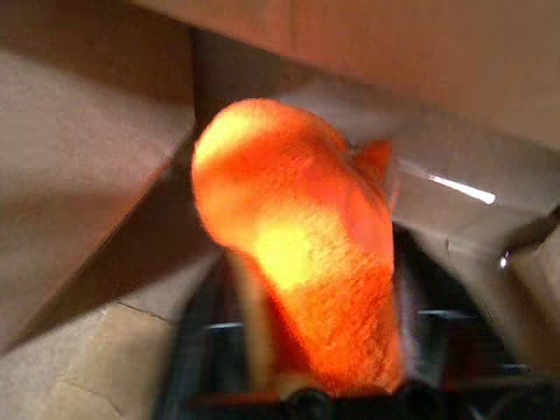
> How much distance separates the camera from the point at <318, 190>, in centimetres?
7.6 centimetres.
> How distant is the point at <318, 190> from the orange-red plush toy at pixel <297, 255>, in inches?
0.6 inches.
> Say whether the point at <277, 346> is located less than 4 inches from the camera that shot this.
Yes.
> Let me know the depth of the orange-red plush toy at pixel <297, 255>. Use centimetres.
7.4 centimetres.
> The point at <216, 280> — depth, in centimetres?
8.3 centimetres.
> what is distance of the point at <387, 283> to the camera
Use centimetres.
7.5 centimetres.
